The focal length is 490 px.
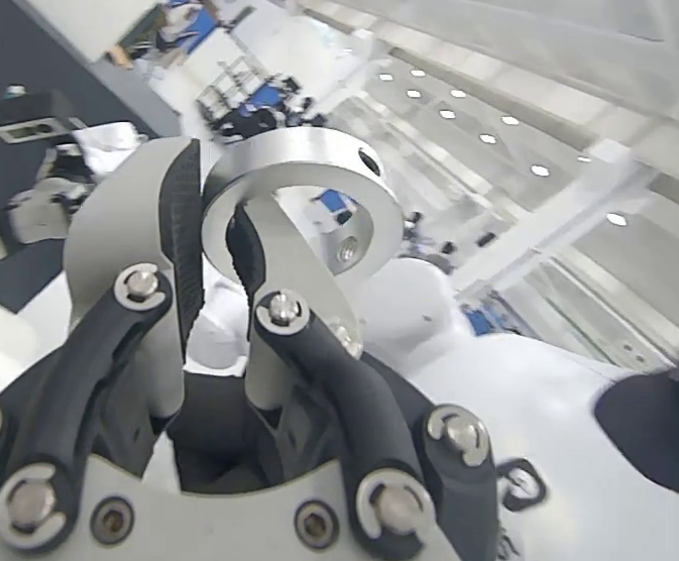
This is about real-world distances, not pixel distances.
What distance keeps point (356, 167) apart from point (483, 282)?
587.3cm

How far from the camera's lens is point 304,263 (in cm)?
11.1

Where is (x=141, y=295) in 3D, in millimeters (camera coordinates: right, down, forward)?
(-35, 3, 84)

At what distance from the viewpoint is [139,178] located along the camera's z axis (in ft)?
0.336

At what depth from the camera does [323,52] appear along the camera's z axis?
6403mm

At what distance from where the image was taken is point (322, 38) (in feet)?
20.919

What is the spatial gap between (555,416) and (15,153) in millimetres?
1190

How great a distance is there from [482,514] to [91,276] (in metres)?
0.077

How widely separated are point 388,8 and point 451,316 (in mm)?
7622

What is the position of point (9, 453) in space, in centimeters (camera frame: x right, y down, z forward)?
(-4.9, 2.7, 6.8)

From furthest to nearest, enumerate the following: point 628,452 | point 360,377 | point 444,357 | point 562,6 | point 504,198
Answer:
point 504,198 → point 562,6 → point 444,357 → point 628,452 → point 360,377

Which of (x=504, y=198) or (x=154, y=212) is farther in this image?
(x=504, y=198)

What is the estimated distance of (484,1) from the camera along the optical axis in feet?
19.938

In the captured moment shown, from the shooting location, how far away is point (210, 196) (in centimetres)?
12.2

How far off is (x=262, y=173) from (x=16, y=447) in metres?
0.078

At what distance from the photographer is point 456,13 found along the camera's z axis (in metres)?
6.429

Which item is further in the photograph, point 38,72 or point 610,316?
point 610,316

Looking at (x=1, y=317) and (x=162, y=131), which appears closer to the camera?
(x=1, y=317)

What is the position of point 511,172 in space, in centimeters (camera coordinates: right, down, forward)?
(218.2, -141.0, 672.2)

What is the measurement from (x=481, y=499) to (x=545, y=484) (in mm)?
324

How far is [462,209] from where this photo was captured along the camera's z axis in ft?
22.448

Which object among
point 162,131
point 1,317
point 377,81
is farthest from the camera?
point 377,81

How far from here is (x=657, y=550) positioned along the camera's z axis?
34.9 cm
